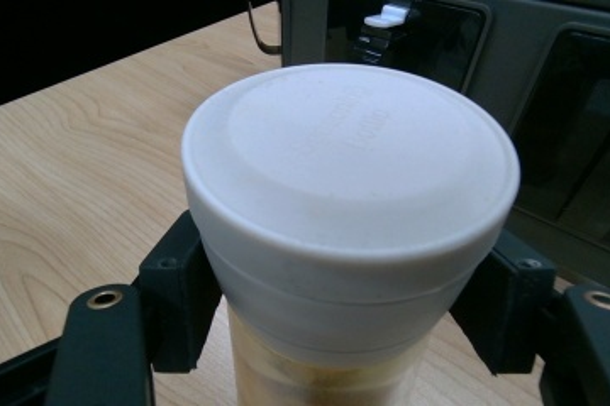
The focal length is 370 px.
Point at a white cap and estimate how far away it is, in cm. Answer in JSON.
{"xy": [351, 171], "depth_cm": 6.4}
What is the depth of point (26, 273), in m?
0.252
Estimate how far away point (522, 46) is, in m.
0.166
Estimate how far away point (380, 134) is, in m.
0.071
